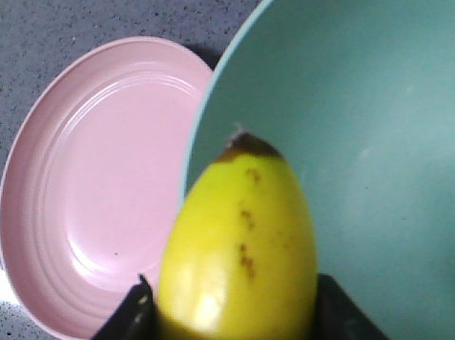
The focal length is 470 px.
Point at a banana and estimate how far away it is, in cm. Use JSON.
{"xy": [237, 290], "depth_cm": 8.7}
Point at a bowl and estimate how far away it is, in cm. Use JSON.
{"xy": [377, 73], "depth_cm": 20.9}
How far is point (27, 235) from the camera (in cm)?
34.5
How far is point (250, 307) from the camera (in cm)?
8.6
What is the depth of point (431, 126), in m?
0.218
